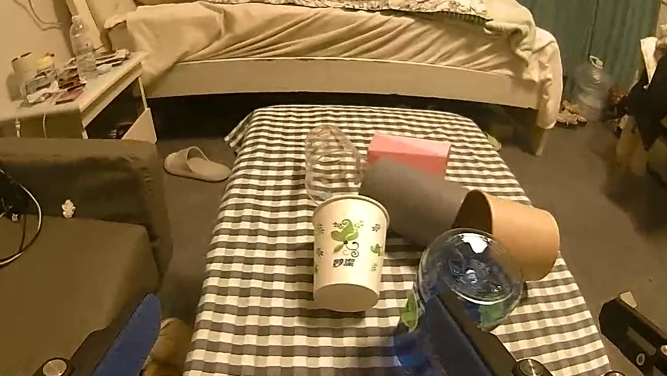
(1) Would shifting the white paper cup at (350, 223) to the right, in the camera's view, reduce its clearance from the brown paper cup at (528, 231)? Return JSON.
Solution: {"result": "yes"}
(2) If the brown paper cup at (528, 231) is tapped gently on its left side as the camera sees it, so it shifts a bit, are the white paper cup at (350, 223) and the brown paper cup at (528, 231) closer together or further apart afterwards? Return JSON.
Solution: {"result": "further apart"}
